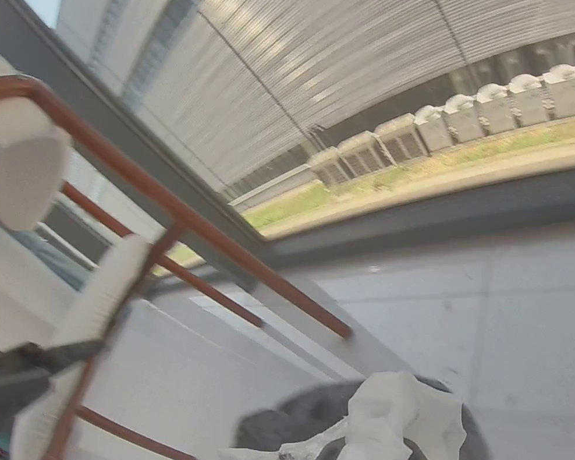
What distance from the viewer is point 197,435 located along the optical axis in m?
0.740

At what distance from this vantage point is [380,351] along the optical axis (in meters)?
0.510

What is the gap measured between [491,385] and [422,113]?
0.479 metres

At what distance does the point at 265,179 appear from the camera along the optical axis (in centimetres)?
86.4

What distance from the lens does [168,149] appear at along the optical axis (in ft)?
3.119

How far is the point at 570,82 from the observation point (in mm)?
320

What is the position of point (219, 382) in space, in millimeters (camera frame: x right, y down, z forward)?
(-218, 430, 826)

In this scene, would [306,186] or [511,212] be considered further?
[306,186]

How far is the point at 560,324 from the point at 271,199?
0.785 meters

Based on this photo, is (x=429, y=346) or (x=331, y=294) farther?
(x=331, y=294)

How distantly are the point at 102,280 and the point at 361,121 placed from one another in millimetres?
518

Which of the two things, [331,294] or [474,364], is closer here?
[474,364]

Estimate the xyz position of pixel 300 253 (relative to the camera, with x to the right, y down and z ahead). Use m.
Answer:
(0.035, 0.066, 0.871)

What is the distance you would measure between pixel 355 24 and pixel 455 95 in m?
0.207

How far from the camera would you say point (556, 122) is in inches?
14.60

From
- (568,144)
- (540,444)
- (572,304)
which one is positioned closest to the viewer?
(540,444)

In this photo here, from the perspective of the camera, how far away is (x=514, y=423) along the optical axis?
0.263 m

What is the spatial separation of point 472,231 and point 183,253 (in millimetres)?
1377

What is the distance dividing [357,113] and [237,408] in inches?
28.93

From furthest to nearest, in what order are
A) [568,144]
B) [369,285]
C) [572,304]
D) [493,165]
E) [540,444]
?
[369,285] → [493,165] → [568,144] → [572,304] → [540,444]

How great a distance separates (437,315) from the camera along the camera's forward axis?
47.3cm

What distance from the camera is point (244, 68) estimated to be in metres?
0.629

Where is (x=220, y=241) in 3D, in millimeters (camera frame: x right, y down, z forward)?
(-104, 16, 483)
